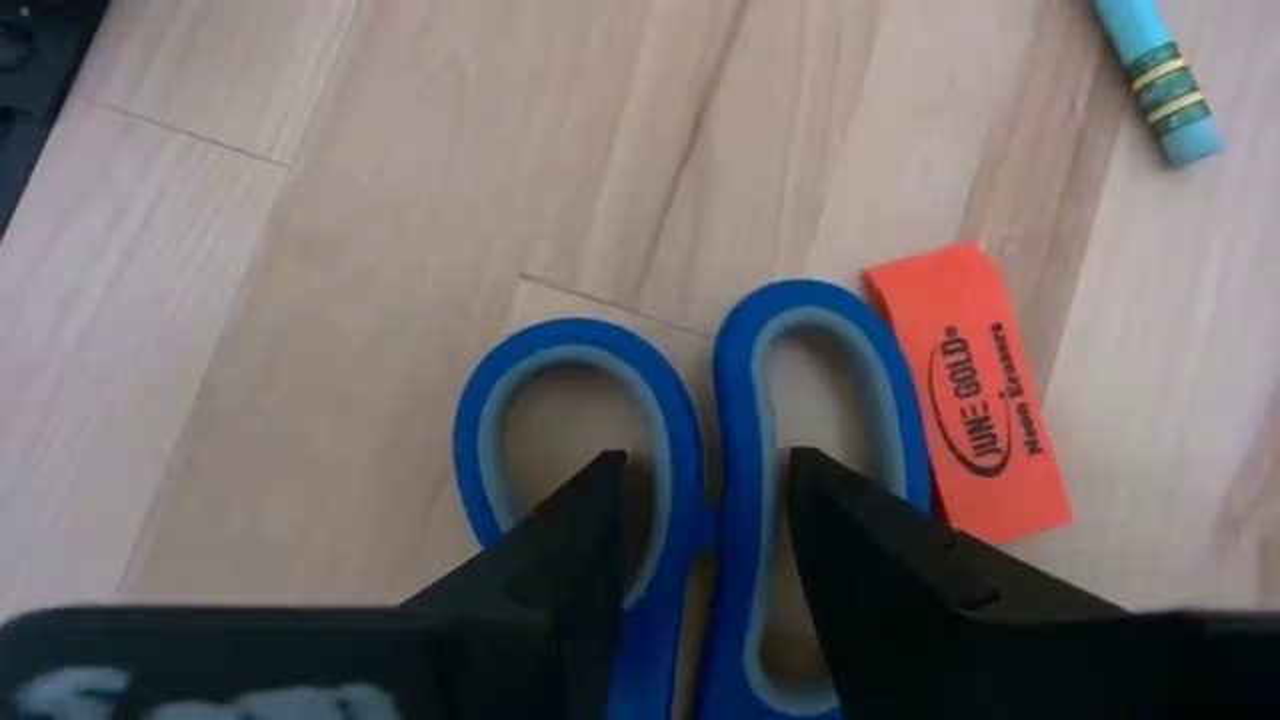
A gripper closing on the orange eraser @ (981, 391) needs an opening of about 19 millimetres.
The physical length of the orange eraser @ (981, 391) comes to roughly 48 millimetres.
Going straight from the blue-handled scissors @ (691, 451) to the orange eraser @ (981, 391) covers 50 millimetres.
